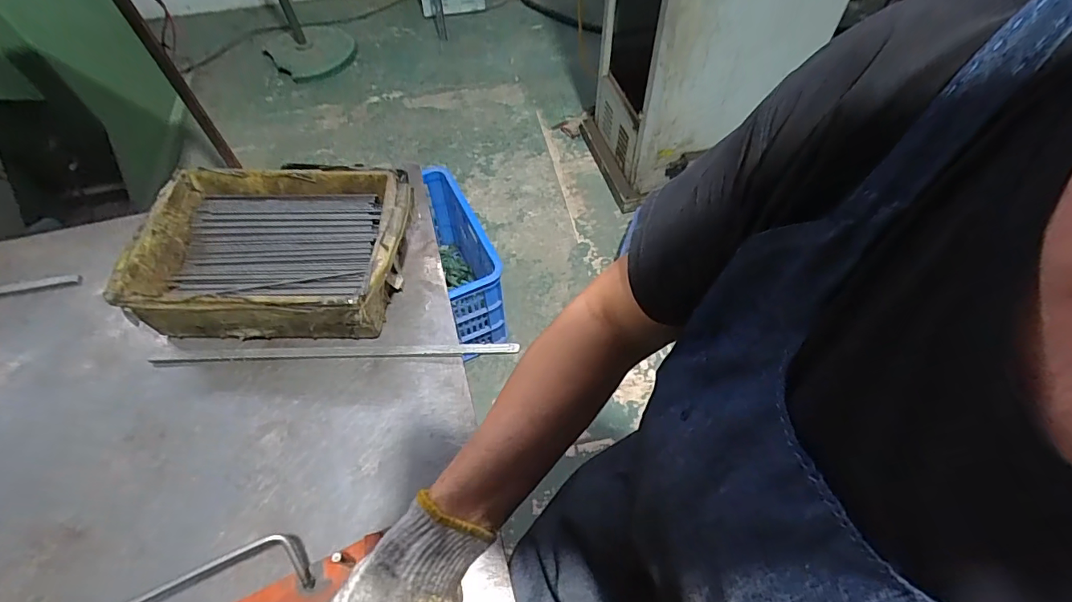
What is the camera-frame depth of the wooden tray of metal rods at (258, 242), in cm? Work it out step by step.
Opposite edges: (118, 259), (405, 259)
Actual size across the view: about 30.3 cm
Size in the image = 405 - 118 = 287 px
Focal length: about 490 px
Distance = focal length * actual size / size in the image = 490 * 30.3 / 287 = 51.7 cm
